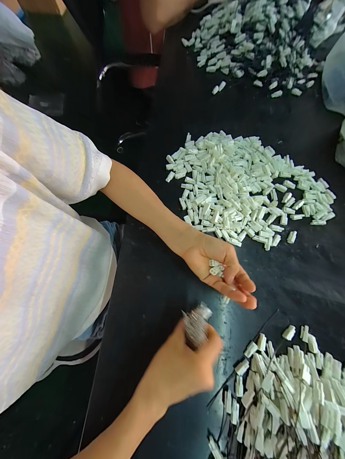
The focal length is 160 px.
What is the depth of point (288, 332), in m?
0.266
